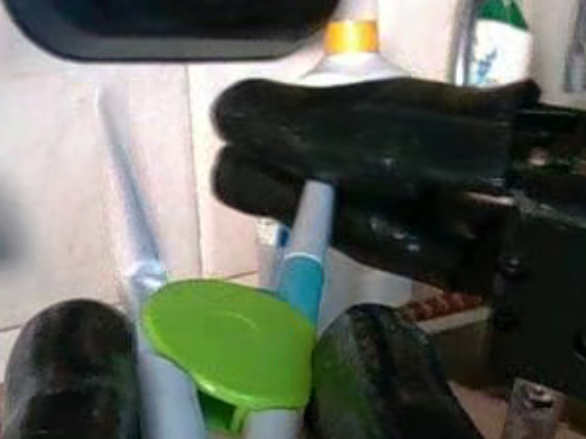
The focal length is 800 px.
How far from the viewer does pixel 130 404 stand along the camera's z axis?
0.274 feet

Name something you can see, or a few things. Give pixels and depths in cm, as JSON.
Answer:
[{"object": "green cap", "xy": [228, 345], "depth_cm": 10.7}]

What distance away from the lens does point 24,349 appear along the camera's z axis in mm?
92

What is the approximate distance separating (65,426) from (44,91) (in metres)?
0.478

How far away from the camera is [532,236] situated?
0.146m

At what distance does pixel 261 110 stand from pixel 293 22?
441 mm

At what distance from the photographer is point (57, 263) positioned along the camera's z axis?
53.3 centimetres

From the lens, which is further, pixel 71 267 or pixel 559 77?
pixel 559 77

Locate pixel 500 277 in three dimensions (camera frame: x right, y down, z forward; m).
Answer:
(0.038, 0.011, 0.154)

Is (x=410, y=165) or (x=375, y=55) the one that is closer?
(x=410, y=165)

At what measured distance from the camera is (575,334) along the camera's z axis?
0.147 m

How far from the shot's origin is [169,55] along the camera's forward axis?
22.36 inches

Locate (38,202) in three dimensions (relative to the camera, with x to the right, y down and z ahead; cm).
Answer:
(-17.2, -1.2, 51.9)

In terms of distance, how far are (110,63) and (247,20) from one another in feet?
0.333

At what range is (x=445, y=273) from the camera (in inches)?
6.77

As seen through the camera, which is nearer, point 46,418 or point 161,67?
point 46,418

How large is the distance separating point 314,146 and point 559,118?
4.5 cm

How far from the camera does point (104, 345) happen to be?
0.092m
